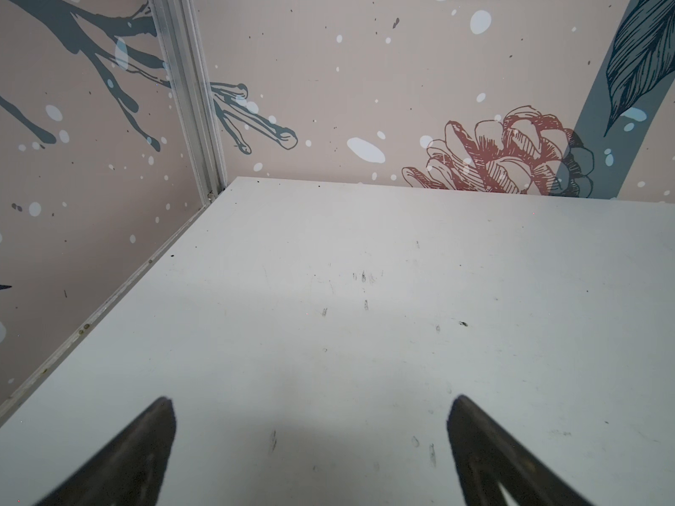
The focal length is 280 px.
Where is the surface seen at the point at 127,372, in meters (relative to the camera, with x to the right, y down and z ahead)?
(-0.162, 0.086, 0.206)

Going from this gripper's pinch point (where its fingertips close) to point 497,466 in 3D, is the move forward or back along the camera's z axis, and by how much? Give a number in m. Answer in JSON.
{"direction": "back", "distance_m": 0.017}

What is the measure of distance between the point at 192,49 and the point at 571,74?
51.0 centimetres

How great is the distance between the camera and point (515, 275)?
1.021ft

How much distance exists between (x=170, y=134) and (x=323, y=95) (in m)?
0.238

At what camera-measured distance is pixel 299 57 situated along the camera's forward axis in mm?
400

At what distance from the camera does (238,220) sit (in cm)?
38.0

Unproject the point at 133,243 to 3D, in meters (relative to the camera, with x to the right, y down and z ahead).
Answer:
(-0.274, -0.012, 0.355)

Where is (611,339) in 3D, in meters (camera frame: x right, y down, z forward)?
(0.220, 0.065, 0.255)

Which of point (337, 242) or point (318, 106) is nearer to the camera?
point (337, 242)

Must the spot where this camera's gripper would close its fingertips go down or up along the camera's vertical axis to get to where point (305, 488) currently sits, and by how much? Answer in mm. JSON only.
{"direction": "down", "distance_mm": 74}

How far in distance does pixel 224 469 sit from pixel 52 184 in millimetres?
294

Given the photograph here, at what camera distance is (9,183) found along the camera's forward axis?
217mm

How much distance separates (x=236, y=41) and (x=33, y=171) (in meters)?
0.300

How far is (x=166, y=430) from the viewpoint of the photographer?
8.5 centimetres

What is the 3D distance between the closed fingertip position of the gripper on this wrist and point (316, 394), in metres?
0.115

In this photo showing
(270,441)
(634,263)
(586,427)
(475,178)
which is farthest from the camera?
(475,178)

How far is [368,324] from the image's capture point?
254 mm

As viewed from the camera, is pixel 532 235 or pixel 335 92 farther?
pixel 335 92

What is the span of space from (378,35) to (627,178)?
15.81 inches

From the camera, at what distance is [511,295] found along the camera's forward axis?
0.950ft

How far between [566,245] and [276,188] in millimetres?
389

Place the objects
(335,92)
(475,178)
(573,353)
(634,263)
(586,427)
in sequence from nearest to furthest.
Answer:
(586,427) → (573,353) → (634,263) → (335,92) → (475,178)

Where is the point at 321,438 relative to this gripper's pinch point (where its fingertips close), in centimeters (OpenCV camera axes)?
(-0.1, 5.9, 8.5)

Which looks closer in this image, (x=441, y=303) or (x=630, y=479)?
(x=630, y=479)

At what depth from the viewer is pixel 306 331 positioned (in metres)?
0.244

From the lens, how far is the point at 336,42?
388 millimetres
